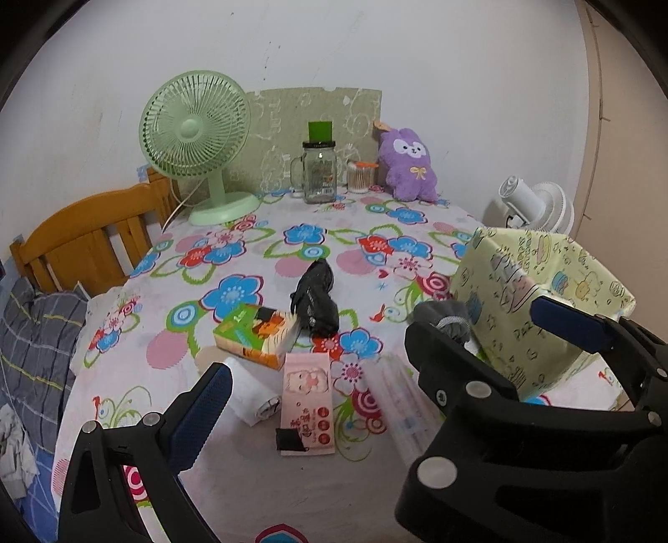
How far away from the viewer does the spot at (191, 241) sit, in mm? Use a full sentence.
The spot at (191, 241) sits 428 millimeters from the camera.

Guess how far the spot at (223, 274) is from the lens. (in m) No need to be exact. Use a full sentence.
Measured from the camera, the spot at (223, 274) is 0.34 meters away.

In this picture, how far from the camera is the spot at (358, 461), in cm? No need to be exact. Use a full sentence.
The spot at (358, 461) is at a depth of 16 centimeters.

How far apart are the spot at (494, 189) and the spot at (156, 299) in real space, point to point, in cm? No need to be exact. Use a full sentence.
The distance of the spot at (494, 189) from the spot at (156, 299) is about 103 centimeters.

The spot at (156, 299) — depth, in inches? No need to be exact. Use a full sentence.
The distance between the lens and the spot at (156, 299) is 12 inches.

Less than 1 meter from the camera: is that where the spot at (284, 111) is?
Yes.

